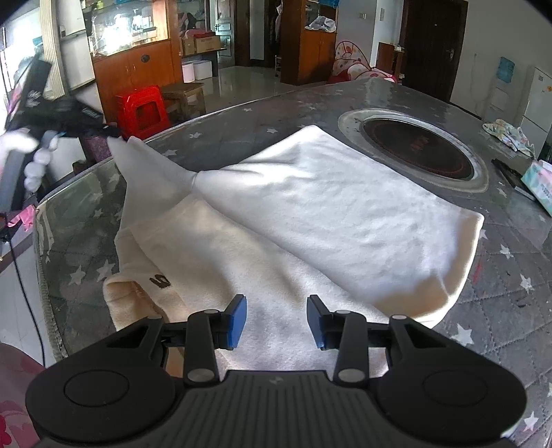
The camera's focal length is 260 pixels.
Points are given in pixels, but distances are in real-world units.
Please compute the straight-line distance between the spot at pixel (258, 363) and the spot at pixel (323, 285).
I get 7.0 cm.
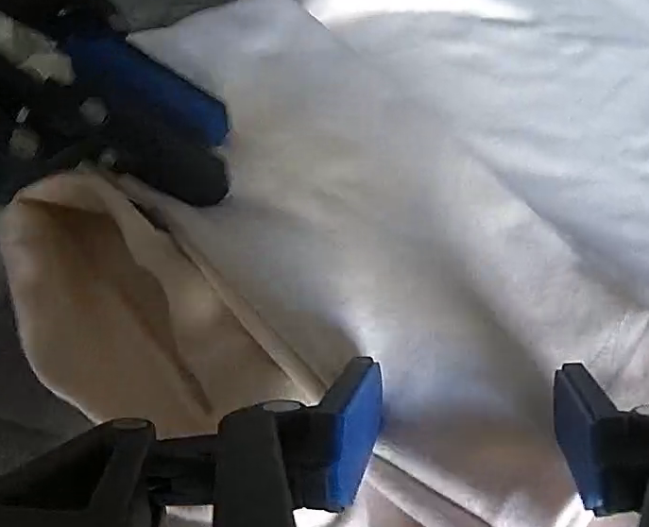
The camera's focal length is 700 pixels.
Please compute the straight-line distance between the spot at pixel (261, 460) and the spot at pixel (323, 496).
I get 2.0 cm.
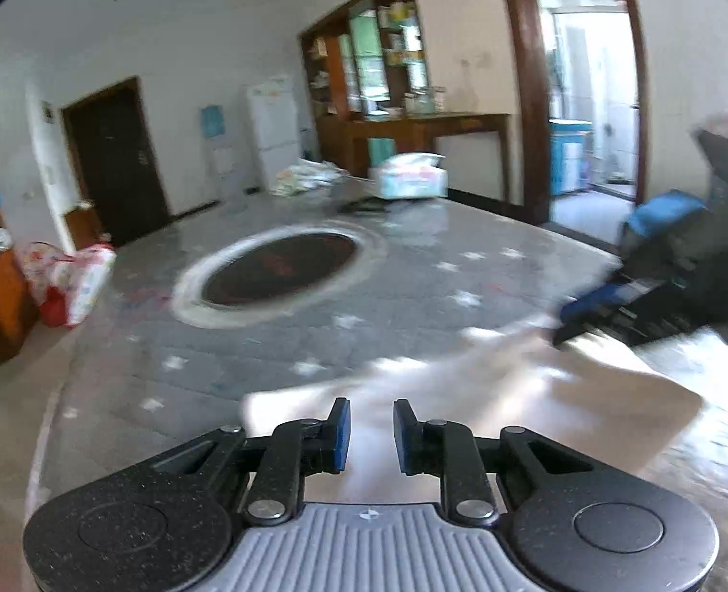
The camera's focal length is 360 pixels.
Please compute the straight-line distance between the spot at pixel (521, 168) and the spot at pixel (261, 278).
I get 207.8 cm.
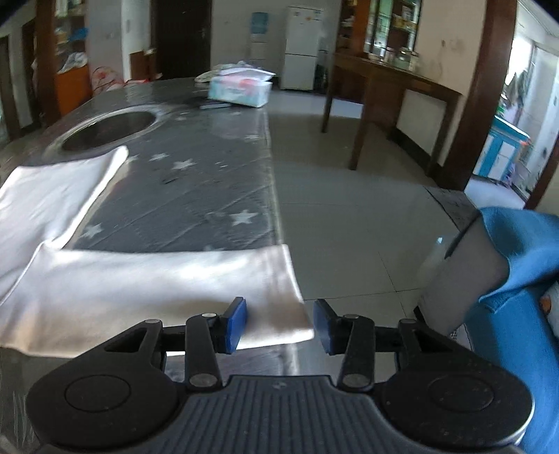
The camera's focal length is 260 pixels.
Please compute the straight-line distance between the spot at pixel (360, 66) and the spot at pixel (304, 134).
I get 88.8 cm.
